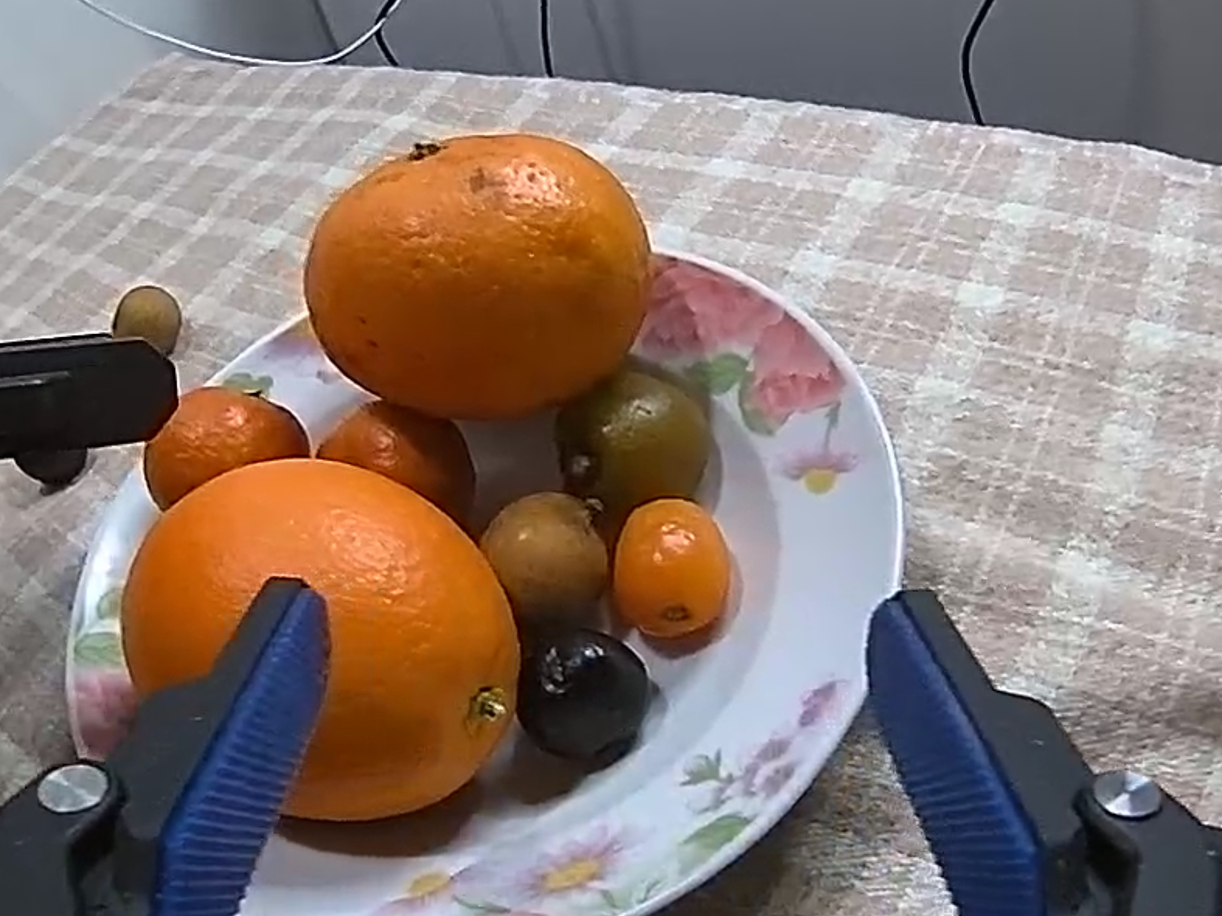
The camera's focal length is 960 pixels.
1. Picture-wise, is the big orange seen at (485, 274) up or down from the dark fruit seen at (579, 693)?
up
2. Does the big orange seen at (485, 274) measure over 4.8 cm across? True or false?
true
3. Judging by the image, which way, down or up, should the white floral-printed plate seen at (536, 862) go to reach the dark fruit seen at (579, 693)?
up
